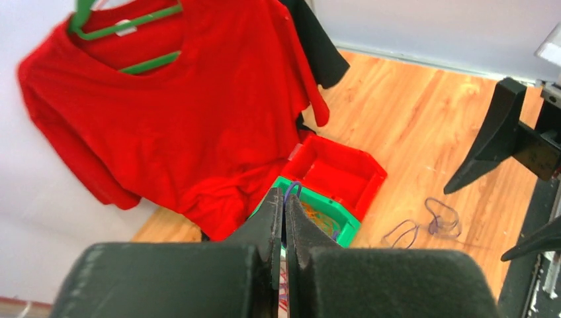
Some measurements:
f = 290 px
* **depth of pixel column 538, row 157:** 25.6 cm
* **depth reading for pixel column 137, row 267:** 3.3 cm
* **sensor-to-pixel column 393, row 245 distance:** 53.1 cm
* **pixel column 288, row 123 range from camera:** 57.4 cm
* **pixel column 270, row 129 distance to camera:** 59.3 cm
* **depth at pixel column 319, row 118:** 57.9 cm
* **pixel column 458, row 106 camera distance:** 65.8 cm
